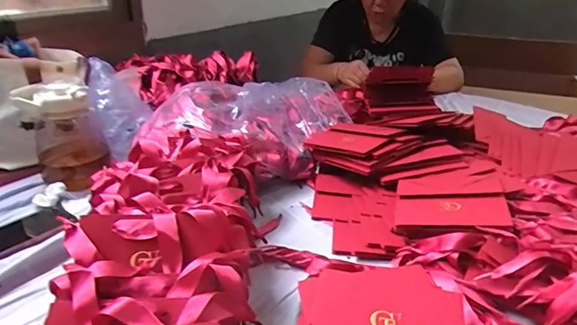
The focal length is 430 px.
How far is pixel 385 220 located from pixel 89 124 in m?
0.550

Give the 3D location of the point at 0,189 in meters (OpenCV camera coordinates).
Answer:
(-0.493, 0.046, 0.734)

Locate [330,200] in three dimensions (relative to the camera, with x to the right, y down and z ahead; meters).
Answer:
(0.069, 0.062, 0.709)

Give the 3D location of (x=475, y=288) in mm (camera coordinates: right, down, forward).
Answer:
(211, 142, 483)

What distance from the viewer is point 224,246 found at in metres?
0.459

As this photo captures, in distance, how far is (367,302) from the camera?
1.380ft

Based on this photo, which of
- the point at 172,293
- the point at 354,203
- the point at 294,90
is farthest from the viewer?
the point at 294,90

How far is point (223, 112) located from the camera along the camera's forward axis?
763mm

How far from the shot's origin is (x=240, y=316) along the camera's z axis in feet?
1.330

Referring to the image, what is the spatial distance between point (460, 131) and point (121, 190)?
0.594 m

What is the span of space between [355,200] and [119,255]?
1.248ft

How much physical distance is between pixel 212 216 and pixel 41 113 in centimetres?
43.6

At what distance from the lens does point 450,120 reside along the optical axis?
81.0 centimetres

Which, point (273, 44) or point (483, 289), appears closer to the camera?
point (483, 289)

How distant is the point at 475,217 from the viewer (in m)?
0.543

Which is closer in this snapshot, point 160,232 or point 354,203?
point 160,232

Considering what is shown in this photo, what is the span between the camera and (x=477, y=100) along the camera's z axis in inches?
50.54

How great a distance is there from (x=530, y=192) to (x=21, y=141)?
873 mm

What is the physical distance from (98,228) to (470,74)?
1.745 meters

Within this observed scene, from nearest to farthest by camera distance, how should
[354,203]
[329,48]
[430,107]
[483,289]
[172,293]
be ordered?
[172,293] → [483,289] → [354,203] → [430,107] → [329,48]

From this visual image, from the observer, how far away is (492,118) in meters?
0.858

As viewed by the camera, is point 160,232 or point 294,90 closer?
point 160,232

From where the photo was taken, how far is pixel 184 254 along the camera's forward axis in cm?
43.5
